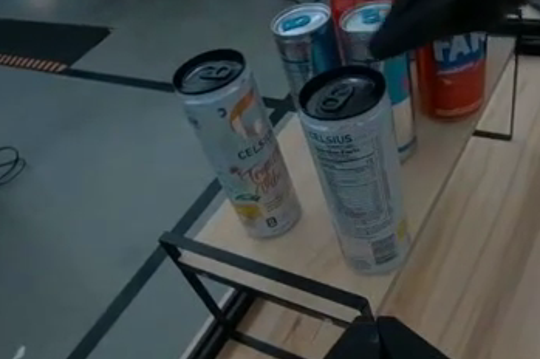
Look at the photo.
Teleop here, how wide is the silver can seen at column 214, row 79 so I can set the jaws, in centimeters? About 5.4 cm across.
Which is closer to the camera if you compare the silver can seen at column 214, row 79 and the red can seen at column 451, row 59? The silver can is the nearer one.
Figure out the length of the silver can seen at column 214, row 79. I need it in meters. My estimate is 0.155 m.
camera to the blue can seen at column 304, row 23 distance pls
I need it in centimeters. Around 41.5 cm.
